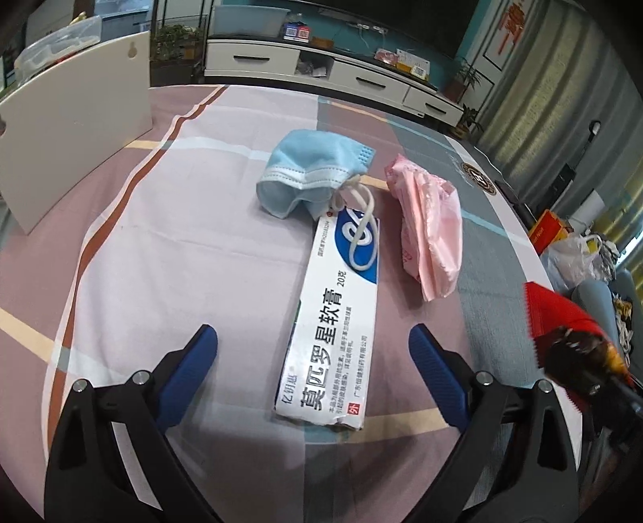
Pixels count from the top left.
Along the camera's viewing axis, the striped cloth at x=181, y=241 is 14 centimeters out.
Between the crumpled blue face mask at x=314, y=173 and the white-and-blue ointment box at x=334, y=322, the one that comes first in depth is the white-and-blue ointment box.
The distance between the lens and the pink wrapper at x=430, y=237 is 13 centimeters.
The 3D distance between the white-and-blue ointment box at x=334, y=322 and the crumpled blue face mask at x=314, y=173 comes to 8 centimeters.
The z-distance from the camera to the spot at x=285, y=192 is 15 centimeters.
The camera is separated from the spot at x=474, y=200 by 28 centimeters.
